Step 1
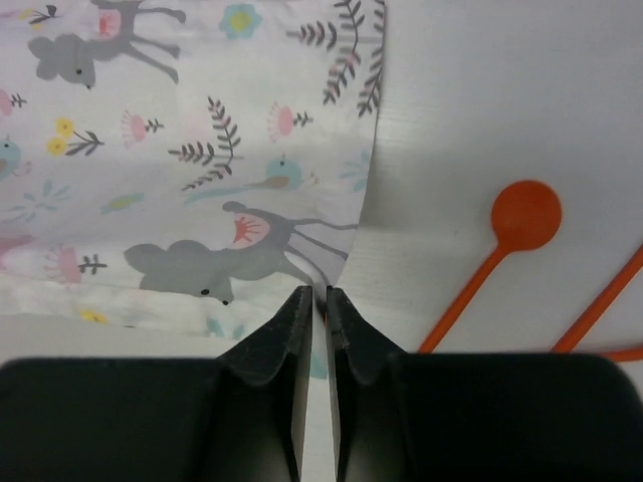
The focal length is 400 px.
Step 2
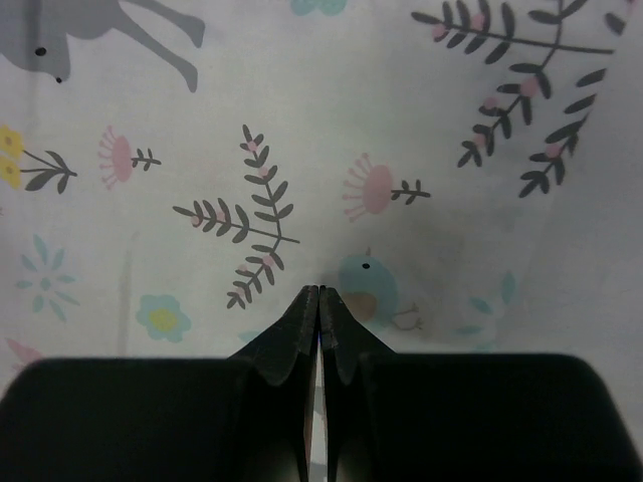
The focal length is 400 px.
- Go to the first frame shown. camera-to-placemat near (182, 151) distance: 10.9 inches
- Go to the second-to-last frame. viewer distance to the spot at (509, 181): 9.7 inches
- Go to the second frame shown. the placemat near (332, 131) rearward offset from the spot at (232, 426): 4.1 inches
